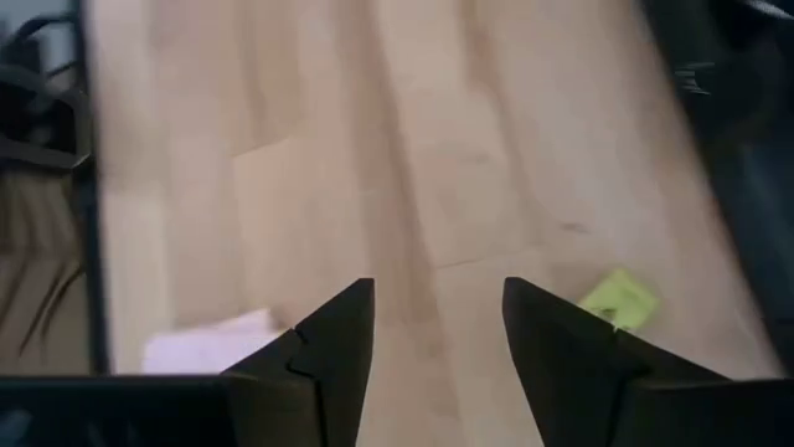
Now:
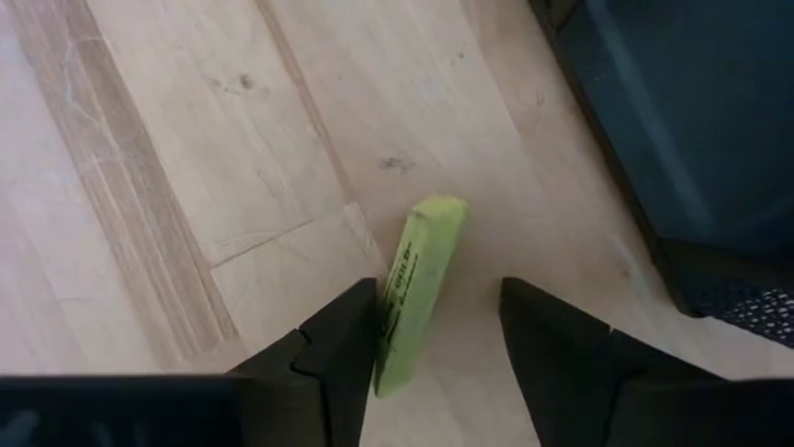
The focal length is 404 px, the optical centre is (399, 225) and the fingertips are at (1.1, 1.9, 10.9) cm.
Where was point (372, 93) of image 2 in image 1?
[570, 184]
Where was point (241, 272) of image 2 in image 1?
[452, 275]
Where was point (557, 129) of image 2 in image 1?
[700, 229]
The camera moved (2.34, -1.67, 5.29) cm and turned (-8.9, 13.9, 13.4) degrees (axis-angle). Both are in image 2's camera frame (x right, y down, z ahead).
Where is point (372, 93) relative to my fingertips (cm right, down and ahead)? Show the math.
Match in image 1: (570, 184)
Lens distortion: small
Corrected for the turn = (570, 184) rotated by (8.9, -13.9, -13.4) degrees = (447, 98)
Disparity in x = 447 - 372 = 75 px
Pixels from centre = 447 - 399 = 48 px
Depth = (focal length * move right - pixels from centre * move ahead) / disparity = (404 * 2.34 - 48 * 5.29) / 75 = (945.36 - 253.92) / 75 = 691.44 / 75 = 9.2 cm
Right of the camera = (x - centre x) * depth / focal length = (372 - 399) * 9.2 / 404 = -0.6 cm
Down from the camera = (y - centre y) * depth / focal length = (93 - 225) * 9.2 / 404 = -3.0 cm
From the fingertips = (right, down, depth) - fingertips = (-0.6, -3.0, 9.2) - (1.1, 1.9, 10.9) = (-1.7, -4.9, -1.7) cm
Between the fingers? no
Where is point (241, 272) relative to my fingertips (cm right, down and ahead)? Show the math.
Match in image 1: (452, 275)
Lens distortion: small
Corrected for the turn = (452, 275) rotated by (8.9, -13.9, -13.4) degrees = (357, 210)
Disparity in x = 357 - 241 = 116 px
Pixels from centre = 357 - 399 = -42 px
Depth = (focal length * move right - pixels from centre * move ahead) / disparity = (404 * 2.34 - (-42) * 5.29) / 116 = (945.36 - (-222.18)) / 116 = 1167.54 / 116 = 10.1 cm
Right of the camera = (x - centre x) * depth / focal length = (241 - 399) * 10.1 / 404 = -3.9 cm
Down from the camera = (y - centre y) * depth / focal length = (272 - 225) * 10.1 / 404 = 1.2 cm
From the fingertips = (right, down, depth) - fingertips = (-3.9, 1.2, 10.1) - (1.1, 1.9, 10.9) = (-5.0, -0.7, -0.8) cm
Between the fingers? no
